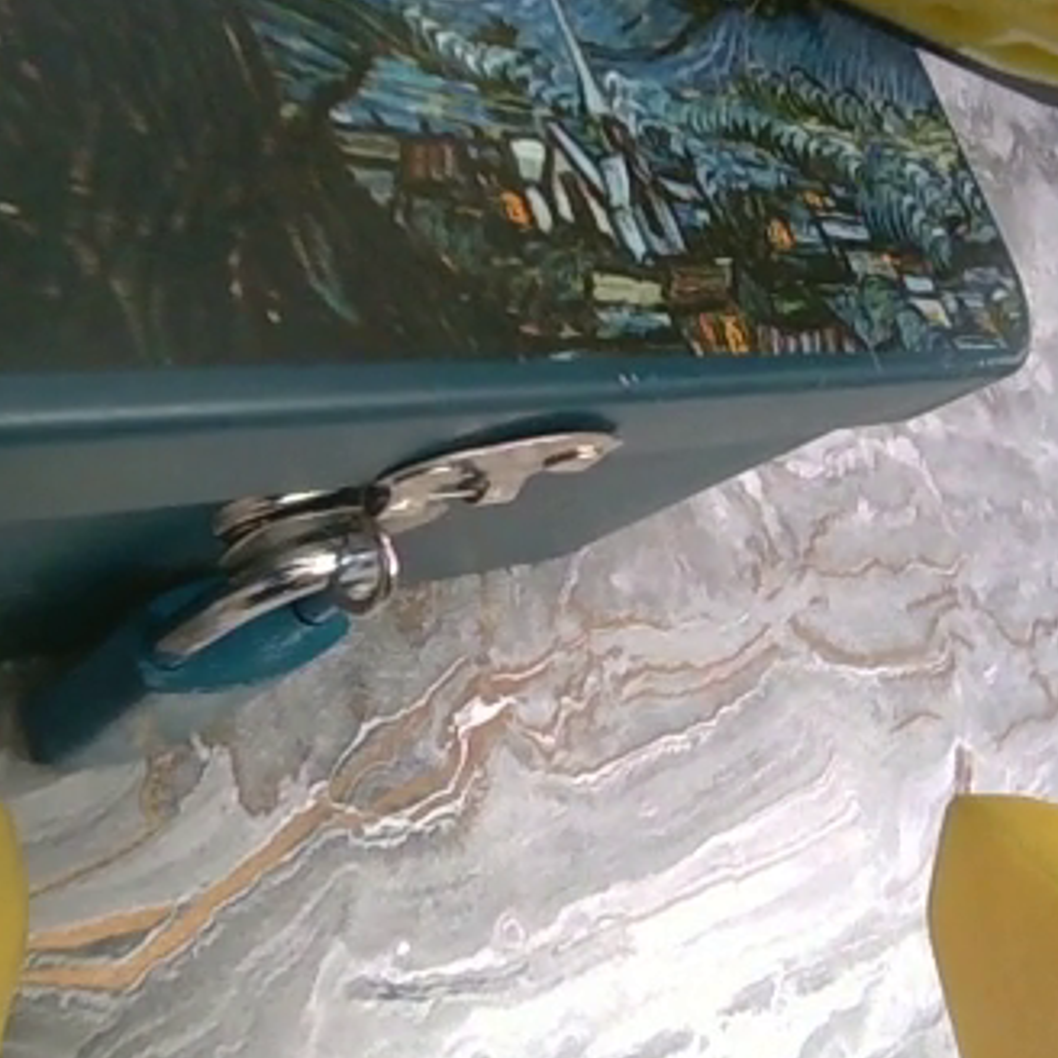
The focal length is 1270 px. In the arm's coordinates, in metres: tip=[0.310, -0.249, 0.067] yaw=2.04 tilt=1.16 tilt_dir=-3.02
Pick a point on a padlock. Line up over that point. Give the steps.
Padlock: pixel (211, 627)
Where the gripper would land: (148, 965)
Offset right in the image ≈ -0.015 m, ignoring height (the point only appears right of the landing spot because of the viewpoint)
Offset up in the image ≈ 0.022 m
Image right, in the arm's axes = (cos(yaw), sin(yaw)) = (cos(2.04), sin(2.04)) = (-0.452, 0.892)
Image up, in the arm's axes = (-sin(yaw), cos(yaw)) = (-0.892, -0.452)
Move = offset right × image right + offset up × image up = -0.015 × (-0.452, 0.892) + 0.022 × (-0.892, -0.452) = (-0.013, -0.023) m
Goal = tip + move = (0.310, -0.249) + (-0.013, -0.023) = (0.297, -0.272) m
Length of the move = √((-0.013)² + (-0.023)²) = 0.026 m
Lined up before the move (within 0.02 m)? 0.026 ≥ 0.02, so no
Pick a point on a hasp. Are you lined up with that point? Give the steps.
Hasp: pixel (462, 482)
Where the gripper would land: (148, 965)
Offset right in the image ≈ -0.009 m, ignoring height (the point only appears right of the landing spot because of the viewpoint)
Offset up in the image ≈ 0.026 m
Image right, in the arm's axes = (cos(yaw), sin(yaw)) = (cos(2.04), sin(2.04)) = (-0.452, 0.892)
Image up, in the arm's axes = (-sin(yaw), cos(yaw)) = (-0.892, -0.452)
Move = offset right × image right + offset up × image up = -0.009 × (-0.452, 0.892) + 0.026 × (-0.892, -0.452) = (-0.019, -0.020) m
Goal = tip + move = (0.310, -0.249) + (-0.019, -0.020) = (0.291, -0.269) m
Length of the move = √((-0.019)² + (-0.020)²) = 0.028 m
Lined up (within 0.02 m)? 0.028 ≥ 0.02, so no
